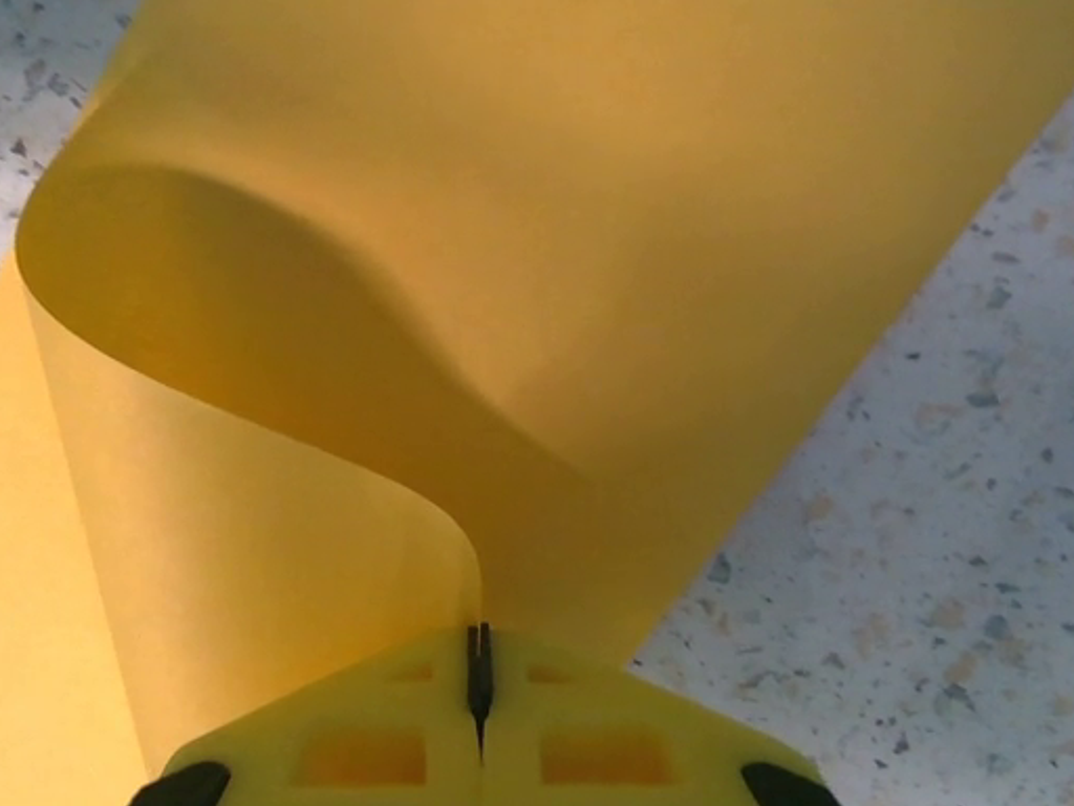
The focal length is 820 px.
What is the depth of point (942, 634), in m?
0.099
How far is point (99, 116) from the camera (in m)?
0.104
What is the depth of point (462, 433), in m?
0.102
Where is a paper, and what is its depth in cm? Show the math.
Position in the image: (489, 198)
Edges: (132, 25), (747, 502)
Size in pixels = √((747 − 132)² + (502 − 25)²) = 778 px
Actual size ≈ 9.7 cm
Depth = focal length × actual size ÷ size in pixels = 820 × 9.7 ÷ 778 = 10.2 cm
